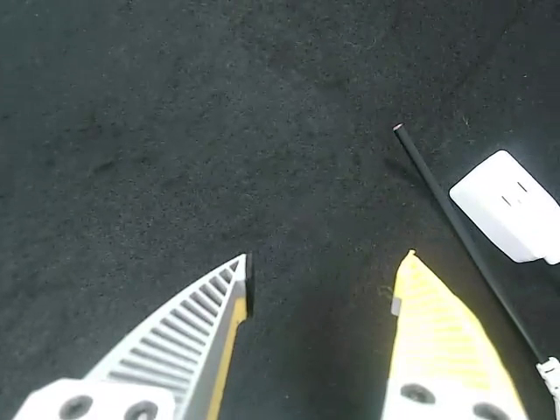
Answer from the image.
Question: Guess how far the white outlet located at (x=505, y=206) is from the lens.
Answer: 18 centimeters.

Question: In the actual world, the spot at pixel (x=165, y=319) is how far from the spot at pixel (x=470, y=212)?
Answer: 16 centimeters.

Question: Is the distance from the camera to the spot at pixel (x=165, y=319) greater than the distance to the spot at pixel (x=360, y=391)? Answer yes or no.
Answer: No.

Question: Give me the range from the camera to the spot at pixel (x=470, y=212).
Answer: 20 centimeters.

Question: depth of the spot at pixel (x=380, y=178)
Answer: 20 centimeters.

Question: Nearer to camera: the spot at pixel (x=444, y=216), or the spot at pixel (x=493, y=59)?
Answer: The spot at pixel (x=444, y=216).

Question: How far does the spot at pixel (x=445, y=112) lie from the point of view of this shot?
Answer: 22 centimeters.

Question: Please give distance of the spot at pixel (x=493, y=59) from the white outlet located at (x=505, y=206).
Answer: 10 centimeters.

